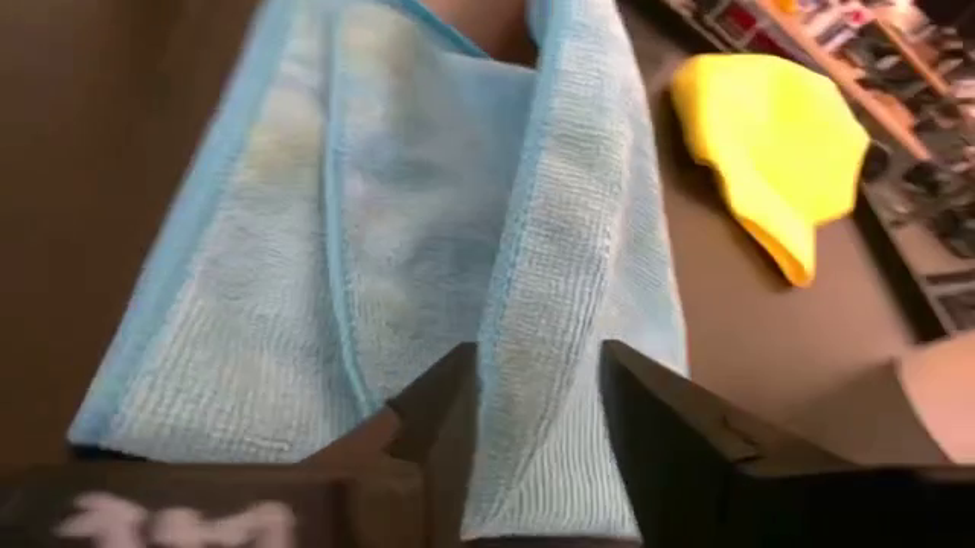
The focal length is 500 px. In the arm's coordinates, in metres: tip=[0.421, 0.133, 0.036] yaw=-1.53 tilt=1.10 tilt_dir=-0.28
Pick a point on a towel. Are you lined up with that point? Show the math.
Towel: at (564, 242)
Going straight down, the gripper lands at: (493, 388)
Offset right in the image ≈ 0.014 m
Offset up in the image ≈ 0.041 m
Image right, in the arm's axes = (cos(yaw), sin(yaw)) = (cos(-1.53), sin(-1.53)) = (0.041, -0.999)
Image up, in the arm's axes = (-sin(yaw), cos(yaw)) = (0.999, 0.041)
Move = offset right * image right + offset up * image up = 0.014 * (0.041, -0.999) + 0.041 * (0.999, 0.041) = (0.042, -0.012) m
New position = tip + move = (0.421, 0.133) + (0.042, -0.012) = (0.463, 0.121) m
Length of the move = sqrt(0.042^2 + (-0.012)^2) = 0.044 m
Lined up (within 0.02 m)? 0.044 >= 0.02, so no
